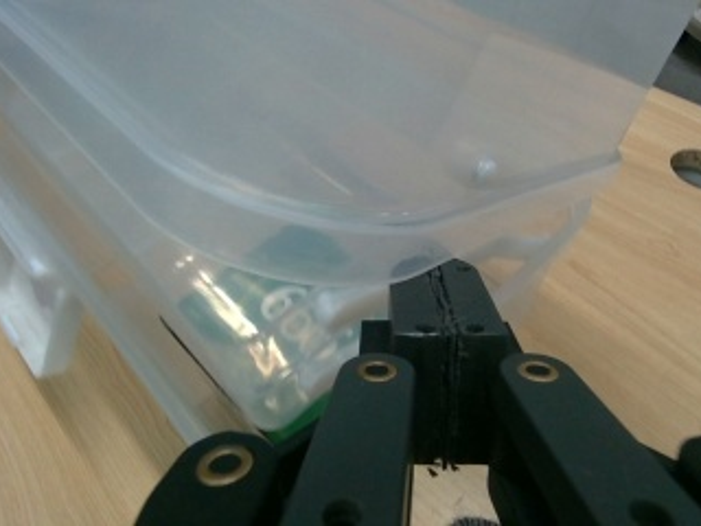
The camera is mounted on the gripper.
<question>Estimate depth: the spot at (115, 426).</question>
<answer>9.8 in.</answer>
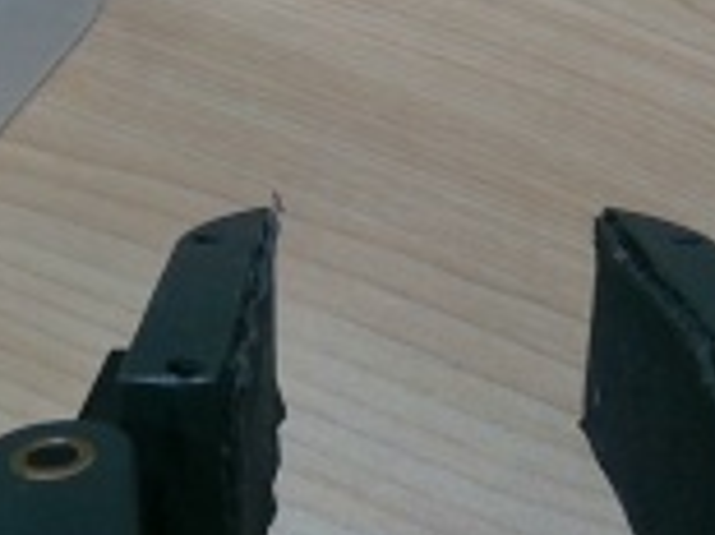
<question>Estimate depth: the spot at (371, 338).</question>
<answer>7.4 in.</answer>
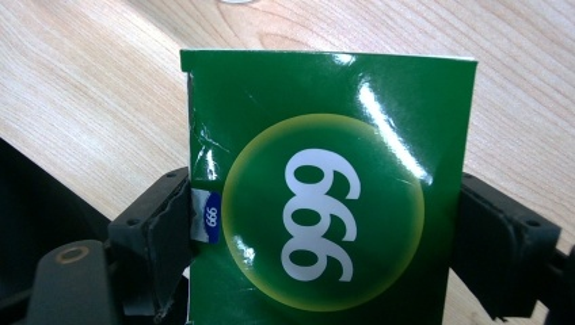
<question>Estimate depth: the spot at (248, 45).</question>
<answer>5.9 in.</answer>
